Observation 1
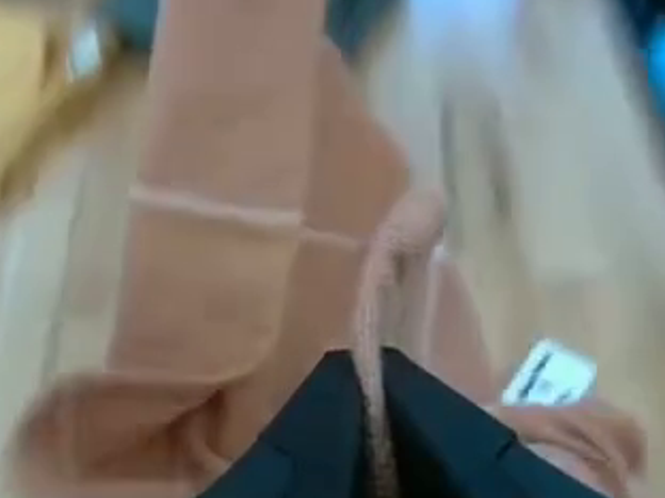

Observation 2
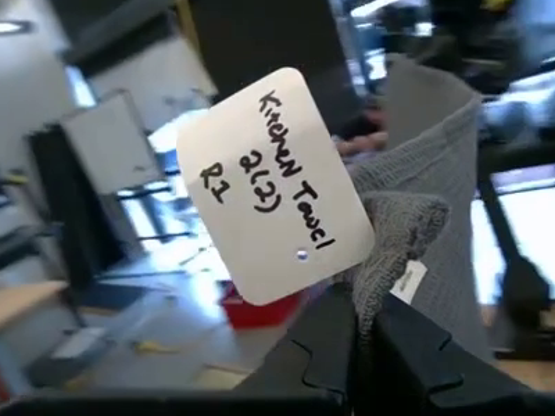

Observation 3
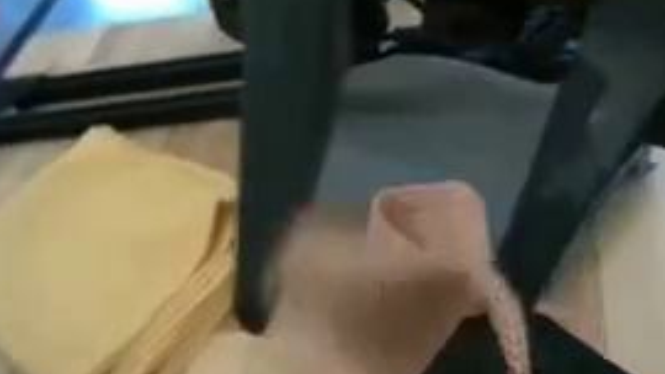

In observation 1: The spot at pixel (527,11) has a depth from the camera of 0.549 meters.
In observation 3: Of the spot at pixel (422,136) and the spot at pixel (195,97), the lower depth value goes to the spot at pixel (422,136).
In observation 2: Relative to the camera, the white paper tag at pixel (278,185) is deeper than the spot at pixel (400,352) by 0.046 meters.
